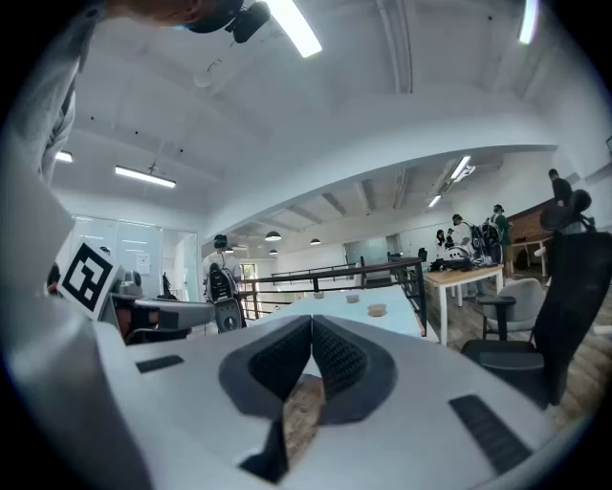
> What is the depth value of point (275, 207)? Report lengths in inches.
Roughly 93.8 inches.
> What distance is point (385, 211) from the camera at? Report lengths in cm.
Roughly 586.4 centimeters.
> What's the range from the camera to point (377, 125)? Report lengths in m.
Roughly 1.639 meters.
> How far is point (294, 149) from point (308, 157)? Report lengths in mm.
Roughly 421 millimeters.
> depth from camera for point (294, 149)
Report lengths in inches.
Roughly 90.8 inches.
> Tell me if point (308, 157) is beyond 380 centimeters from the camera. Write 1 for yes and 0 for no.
0
